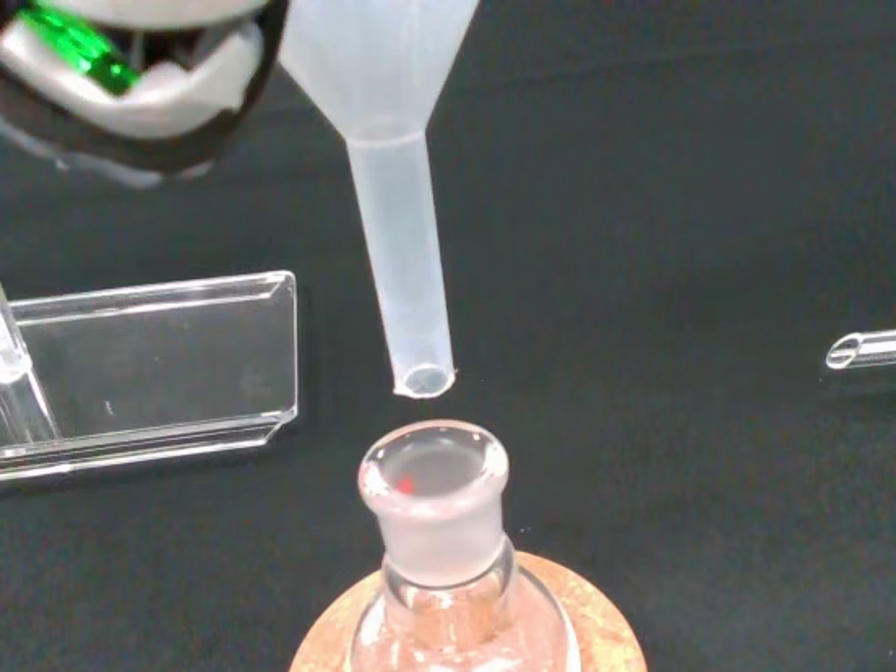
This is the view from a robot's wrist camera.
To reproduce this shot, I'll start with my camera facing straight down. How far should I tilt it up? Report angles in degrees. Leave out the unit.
56
